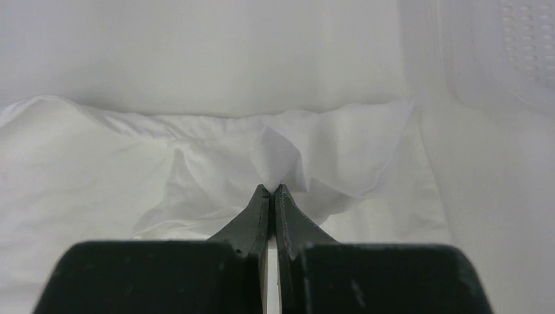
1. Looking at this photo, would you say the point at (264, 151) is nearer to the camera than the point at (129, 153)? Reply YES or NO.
YES
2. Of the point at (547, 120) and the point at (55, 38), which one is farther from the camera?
The point at (55, 38)
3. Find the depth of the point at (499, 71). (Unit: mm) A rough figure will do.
245 millimeters
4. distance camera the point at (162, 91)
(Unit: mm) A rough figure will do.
286 millimeters
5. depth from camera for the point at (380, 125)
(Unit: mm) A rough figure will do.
253 millimeters
